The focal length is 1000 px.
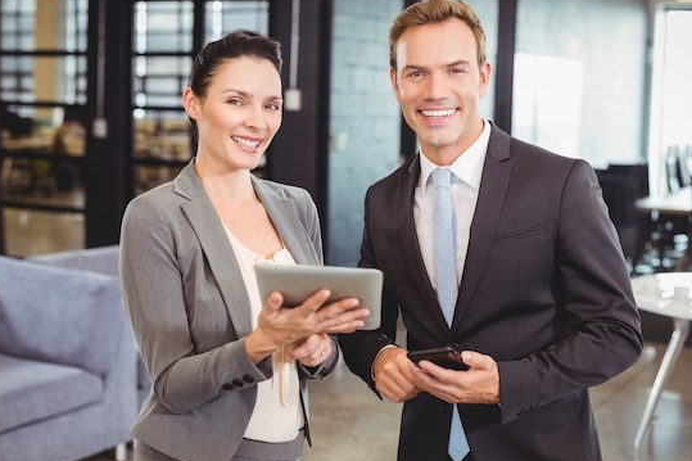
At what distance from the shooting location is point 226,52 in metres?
1.81

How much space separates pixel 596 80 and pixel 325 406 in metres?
2.87

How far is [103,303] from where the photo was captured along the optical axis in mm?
4019

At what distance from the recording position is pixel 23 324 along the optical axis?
424 centimetres

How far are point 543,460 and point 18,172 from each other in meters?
7.57

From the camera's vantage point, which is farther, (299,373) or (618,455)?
(618,455)

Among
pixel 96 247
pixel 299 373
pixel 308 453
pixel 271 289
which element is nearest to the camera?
pixel 271 289

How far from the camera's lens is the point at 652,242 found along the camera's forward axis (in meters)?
6.39

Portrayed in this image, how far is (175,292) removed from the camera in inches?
68.7

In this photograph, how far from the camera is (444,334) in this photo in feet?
5.83

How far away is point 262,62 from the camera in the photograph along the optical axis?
184 centimetres

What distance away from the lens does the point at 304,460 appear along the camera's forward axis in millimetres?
4258

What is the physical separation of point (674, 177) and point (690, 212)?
0.80ft

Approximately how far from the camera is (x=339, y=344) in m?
1.98

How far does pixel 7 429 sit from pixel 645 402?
10.5 feet

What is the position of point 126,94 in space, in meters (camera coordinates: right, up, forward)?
(-1.71, 1.06, 7.84)

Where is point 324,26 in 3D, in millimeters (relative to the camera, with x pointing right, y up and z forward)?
(-145, 1358, 6689)

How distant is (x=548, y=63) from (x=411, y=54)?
498cm

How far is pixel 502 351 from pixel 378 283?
0.34 m

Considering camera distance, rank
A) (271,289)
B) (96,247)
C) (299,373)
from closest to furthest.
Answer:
(271,289) < (299,373) < (96,247)

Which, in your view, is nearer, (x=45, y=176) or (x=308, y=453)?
(x=308, y=453)

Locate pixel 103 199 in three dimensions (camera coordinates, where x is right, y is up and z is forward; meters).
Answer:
(-1.91, 0.24, 7.94)

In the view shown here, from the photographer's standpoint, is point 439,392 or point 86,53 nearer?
point 439,392
